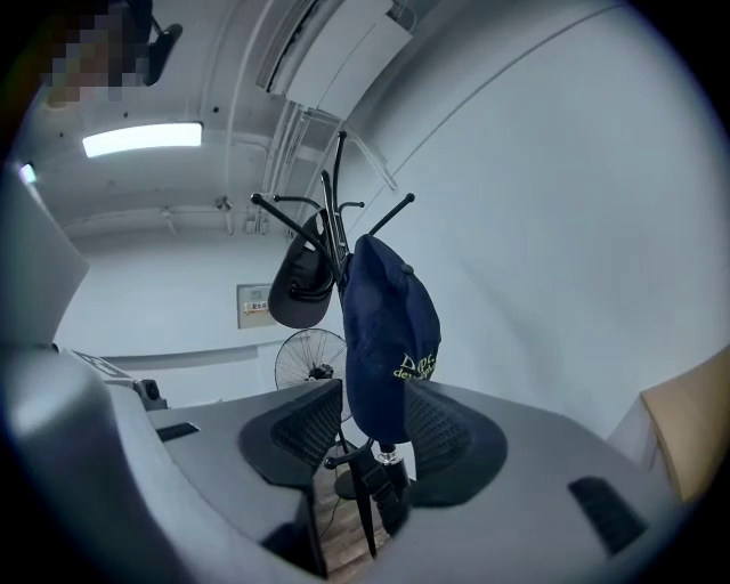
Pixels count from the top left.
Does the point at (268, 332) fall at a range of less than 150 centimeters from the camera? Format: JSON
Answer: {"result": false}
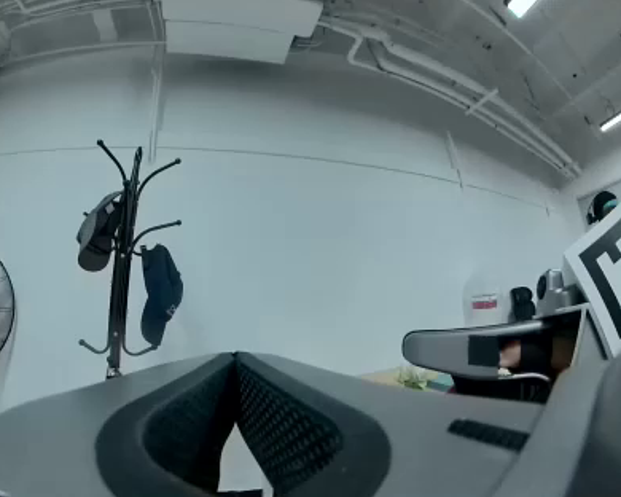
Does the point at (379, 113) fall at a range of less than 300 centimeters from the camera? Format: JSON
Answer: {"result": true}
